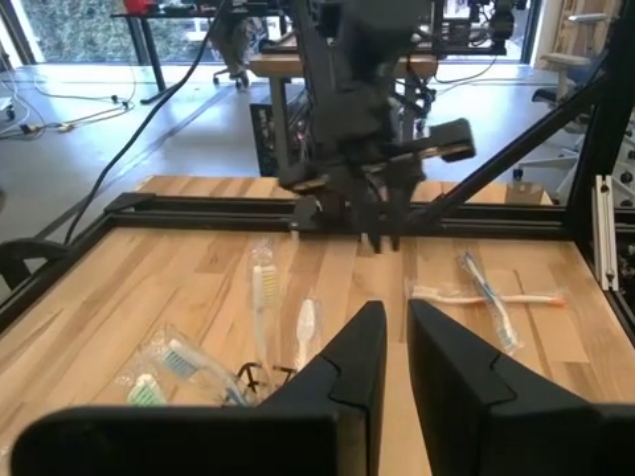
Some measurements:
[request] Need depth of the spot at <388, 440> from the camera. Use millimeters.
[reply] About 375 millimeters
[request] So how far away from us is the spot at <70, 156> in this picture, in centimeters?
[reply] About 331.4 centimeters
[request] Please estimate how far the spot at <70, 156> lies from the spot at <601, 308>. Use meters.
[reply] About 3.613 meters
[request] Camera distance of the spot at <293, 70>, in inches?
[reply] About 68.9 inches
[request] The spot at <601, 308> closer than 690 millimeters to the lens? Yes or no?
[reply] Yes
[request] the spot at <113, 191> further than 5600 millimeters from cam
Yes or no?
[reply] No
